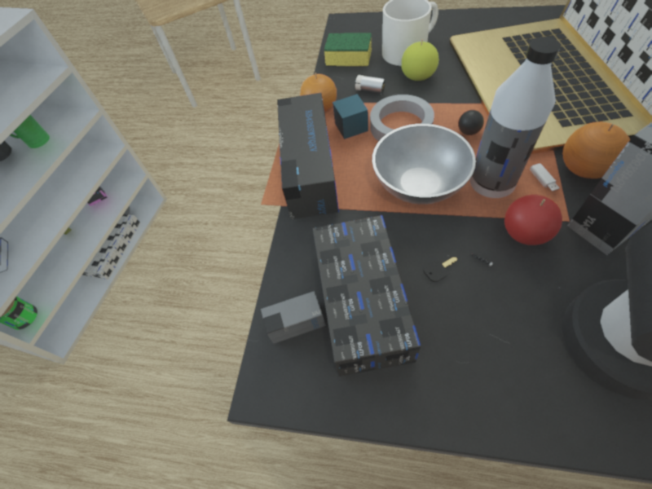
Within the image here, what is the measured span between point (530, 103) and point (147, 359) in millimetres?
1360

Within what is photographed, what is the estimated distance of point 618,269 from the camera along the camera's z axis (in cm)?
48.5

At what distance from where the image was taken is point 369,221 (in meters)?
0.49

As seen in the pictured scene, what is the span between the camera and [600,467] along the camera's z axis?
37.7cm

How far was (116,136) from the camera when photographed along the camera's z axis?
1.41 metres

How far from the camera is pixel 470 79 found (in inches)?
27.56

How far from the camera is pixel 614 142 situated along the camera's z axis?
1.665ft

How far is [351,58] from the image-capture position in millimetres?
758

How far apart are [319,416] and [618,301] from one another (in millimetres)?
336

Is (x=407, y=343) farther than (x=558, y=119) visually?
No

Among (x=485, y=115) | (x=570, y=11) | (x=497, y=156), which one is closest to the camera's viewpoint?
(x=497, y=156)

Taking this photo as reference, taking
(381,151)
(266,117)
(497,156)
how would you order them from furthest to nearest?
(266,117) → (381,151) → (497,156)

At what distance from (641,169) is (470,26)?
0.55 meters

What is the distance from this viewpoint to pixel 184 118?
2032 millimetres

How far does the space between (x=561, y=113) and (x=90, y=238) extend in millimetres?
1503

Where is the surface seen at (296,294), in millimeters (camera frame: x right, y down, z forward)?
(-40, 67, 513)

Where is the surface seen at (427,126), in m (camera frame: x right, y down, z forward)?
(0.154, -0.179, 0.583)

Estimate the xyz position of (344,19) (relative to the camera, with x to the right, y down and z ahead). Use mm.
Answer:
(42, -512, 873)

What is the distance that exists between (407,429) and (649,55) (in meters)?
0.66

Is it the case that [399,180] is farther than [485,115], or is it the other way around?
[485,115]

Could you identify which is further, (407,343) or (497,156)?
(497,156)

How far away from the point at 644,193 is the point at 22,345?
154.9cm

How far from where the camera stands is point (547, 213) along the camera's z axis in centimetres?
46.9
